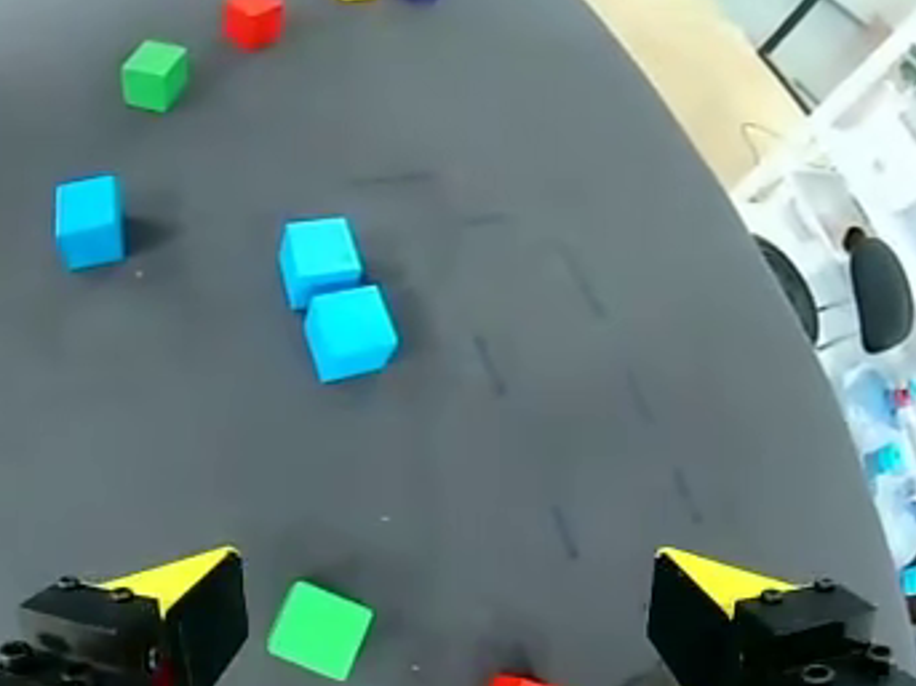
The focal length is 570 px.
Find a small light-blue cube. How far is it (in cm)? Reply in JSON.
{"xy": [319, 246], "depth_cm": 24.3}
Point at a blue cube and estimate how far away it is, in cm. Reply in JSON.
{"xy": [86, 204], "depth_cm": 20.7}
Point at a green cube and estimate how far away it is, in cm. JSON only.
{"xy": [319, 633], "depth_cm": 17.8}
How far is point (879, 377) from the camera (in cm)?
109.6
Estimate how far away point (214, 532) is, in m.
0.21
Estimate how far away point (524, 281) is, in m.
0.32
